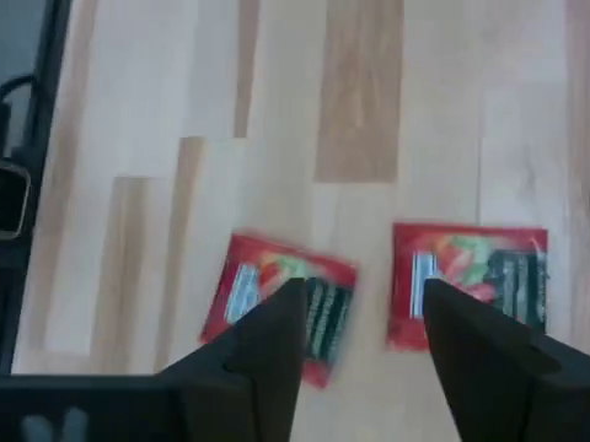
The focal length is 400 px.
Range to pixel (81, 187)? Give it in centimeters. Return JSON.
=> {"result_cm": 26.7}
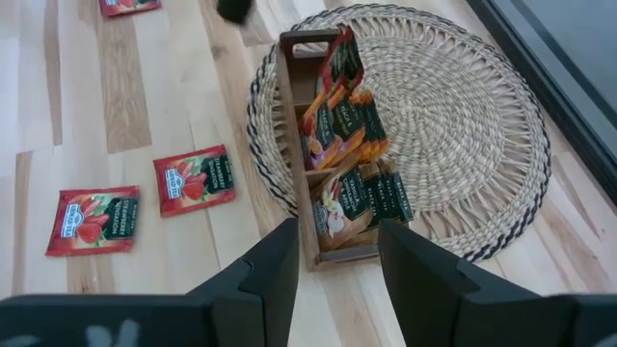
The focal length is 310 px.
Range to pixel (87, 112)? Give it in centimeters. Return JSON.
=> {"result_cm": 35.0}
